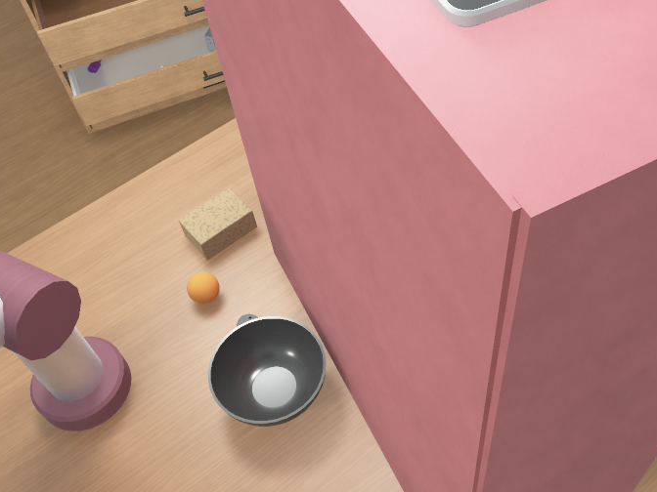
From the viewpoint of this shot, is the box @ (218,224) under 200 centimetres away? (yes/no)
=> Yes
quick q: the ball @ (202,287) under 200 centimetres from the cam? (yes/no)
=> Yes
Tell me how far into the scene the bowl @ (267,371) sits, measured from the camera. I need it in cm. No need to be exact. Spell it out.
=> Eighty-nine centimetres
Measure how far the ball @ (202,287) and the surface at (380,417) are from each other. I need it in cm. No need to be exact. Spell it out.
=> Thirty-one centimetres
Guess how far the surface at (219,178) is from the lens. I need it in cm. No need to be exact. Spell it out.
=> One hundred nine centimetres
